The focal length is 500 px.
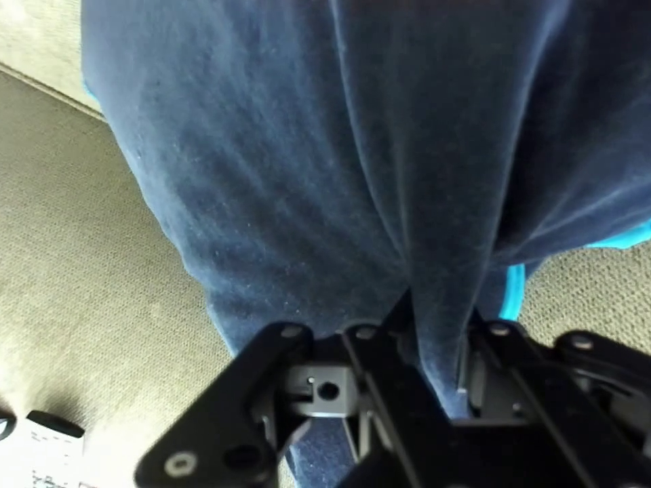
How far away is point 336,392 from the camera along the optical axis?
114 millimetres

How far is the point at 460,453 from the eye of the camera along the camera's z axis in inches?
2.99

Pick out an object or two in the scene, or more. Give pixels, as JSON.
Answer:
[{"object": "square blue pillow", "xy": [285, 162]}]

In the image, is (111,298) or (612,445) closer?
(612,445)

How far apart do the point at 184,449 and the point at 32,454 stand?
19.91 inches

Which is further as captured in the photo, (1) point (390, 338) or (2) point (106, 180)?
(2) point (106, 180)

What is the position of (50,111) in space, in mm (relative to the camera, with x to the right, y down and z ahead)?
(-289, -140, 536)

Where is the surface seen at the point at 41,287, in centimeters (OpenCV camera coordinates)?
(-26.3, 4.1, 47.1)

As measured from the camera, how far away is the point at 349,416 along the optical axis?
0.399ft

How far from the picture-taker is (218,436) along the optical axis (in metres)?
0.09

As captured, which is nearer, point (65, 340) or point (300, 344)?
point (300, 344)

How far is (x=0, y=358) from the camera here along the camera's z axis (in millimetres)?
464

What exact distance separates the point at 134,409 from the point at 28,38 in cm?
37.5

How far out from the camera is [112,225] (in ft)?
1.68

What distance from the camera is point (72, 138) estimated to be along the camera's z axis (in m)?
0.54

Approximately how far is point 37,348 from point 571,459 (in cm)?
49.8

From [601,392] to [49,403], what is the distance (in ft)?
1.62

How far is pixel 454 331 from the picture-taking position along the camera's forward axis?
0.14 m
